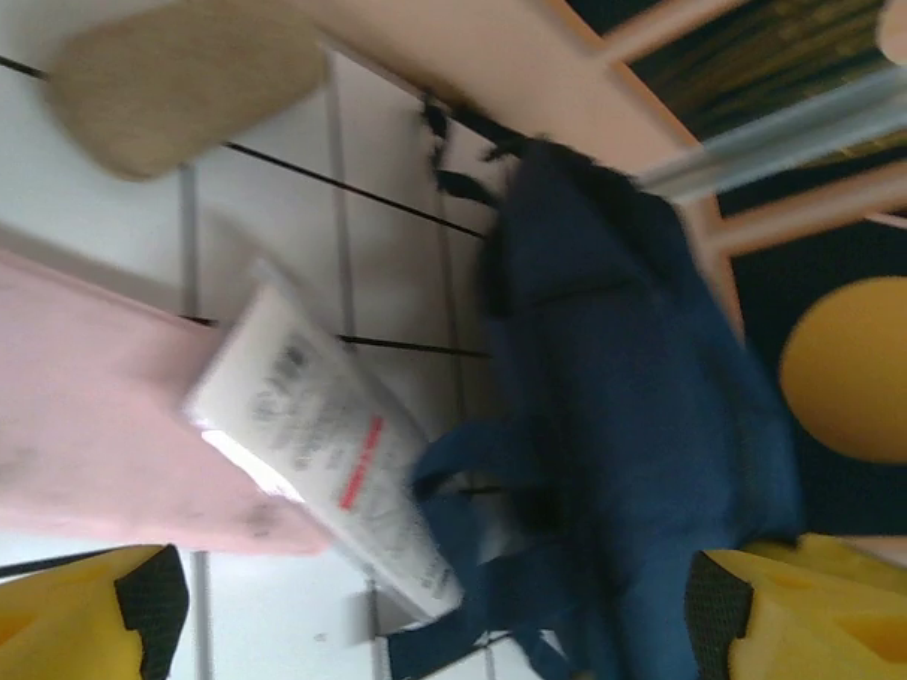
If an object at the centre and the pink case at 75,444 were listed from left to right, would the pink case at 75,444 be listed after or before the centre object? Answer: Before.
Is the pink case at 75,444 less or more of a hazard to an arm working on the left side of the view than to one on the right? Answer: More.
